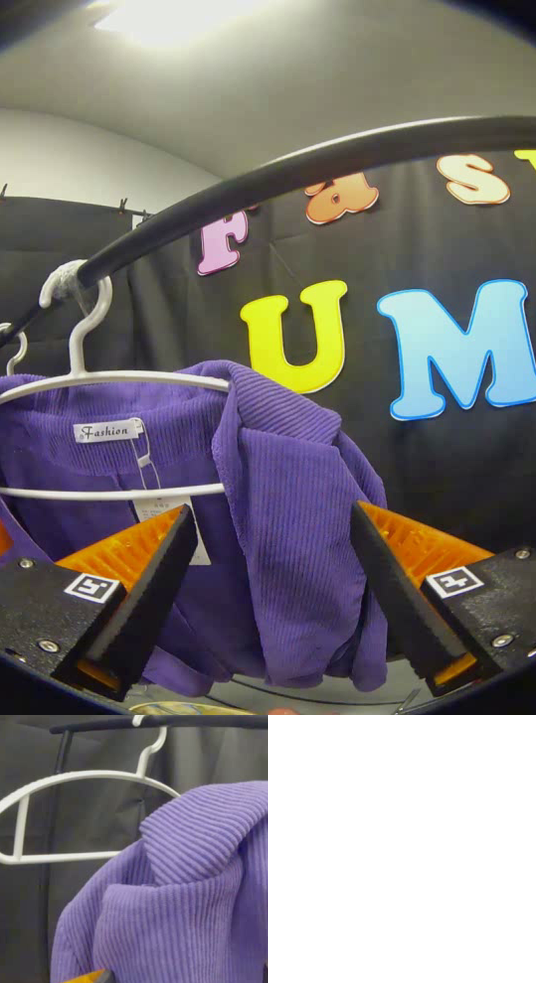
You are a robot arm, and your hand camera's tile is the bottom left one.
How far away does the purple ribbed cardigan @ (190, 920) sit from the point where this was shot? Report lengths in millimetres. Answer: 130 millimetres from the camera.
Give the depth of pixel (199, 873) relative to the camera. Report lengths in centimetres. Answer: About 12.9 centimetres from the camera.
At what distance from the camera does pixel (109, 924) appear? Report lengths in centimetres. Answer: 13.9 centimetres or so.
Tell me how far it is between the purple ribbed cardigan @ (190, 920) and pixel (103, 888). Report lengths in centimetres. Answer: 6.0 centimetres or so.
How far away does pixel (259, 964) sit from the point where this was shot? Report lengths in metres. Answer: I'd estimate 0.149 metres.
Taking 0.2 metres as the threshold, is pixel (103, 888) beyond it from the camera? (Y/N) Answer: N
